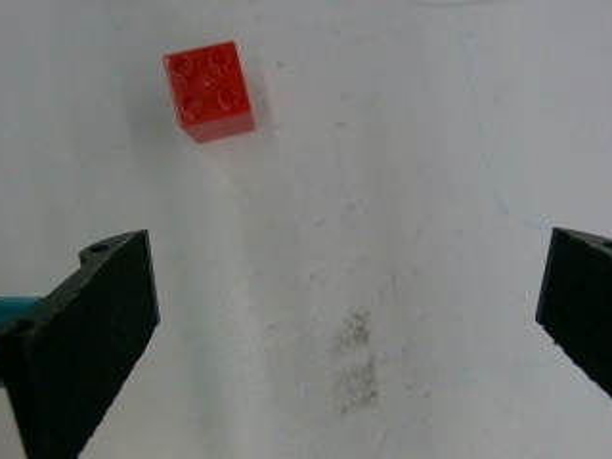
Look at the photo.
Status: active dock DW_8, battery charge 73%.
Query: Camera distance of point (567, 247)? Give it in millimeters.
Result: 91 mm
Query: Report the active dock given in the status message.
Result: The active dock is DW_8.
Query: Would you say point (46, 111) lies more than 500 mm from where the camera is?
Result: no
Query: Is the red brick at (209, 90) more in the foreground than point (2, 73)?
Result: yes
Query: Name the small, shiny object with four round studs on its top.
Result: A toy building brick.
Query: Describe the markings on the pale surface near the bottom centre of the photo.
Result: There are dark, speckled smudges in two rough patches, one above the other.
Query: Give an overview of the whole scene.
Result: A red toy brick with studs on top sits on a scuffed, whitish surface, towards the upper left. Black gripper fingers come in from the left and right edges, and part of something teal shows at the far left.
